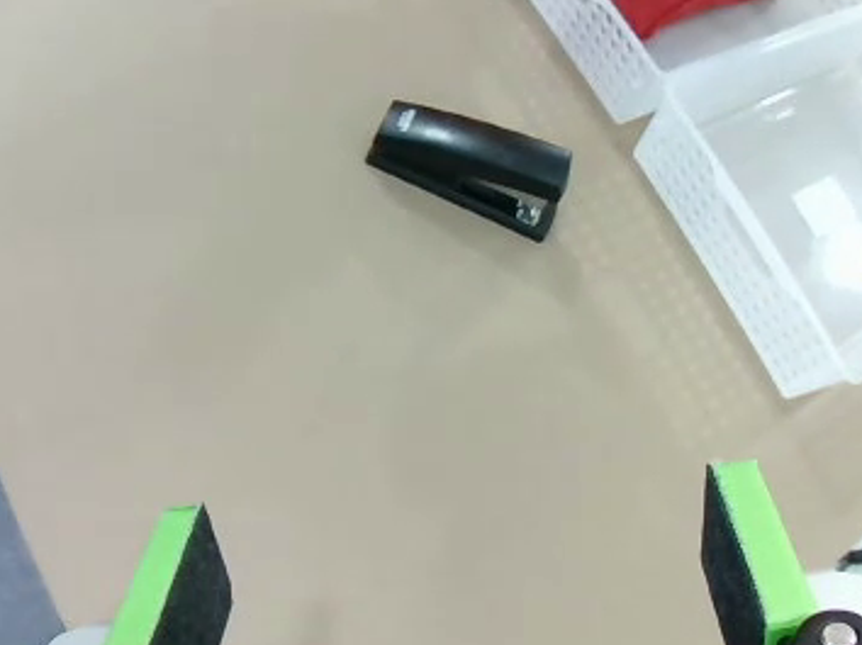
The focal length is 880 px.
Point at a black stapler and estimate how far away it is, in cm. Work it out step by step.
Position in the image: (500, 174)
Edges: (381, 127), (560, 198)
Size in the image = √((560 - 381)² + (198 - 127)²) = 193 px
Physical size ≈ 11.0 cm
Depth = focal length · physical size / size in the image = 880 · 11.0 / 193 = 50.2 cm
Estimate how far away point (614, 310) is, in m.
0.53
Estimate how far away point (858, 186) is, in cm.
60.4
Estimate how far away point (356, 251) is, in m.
0.51
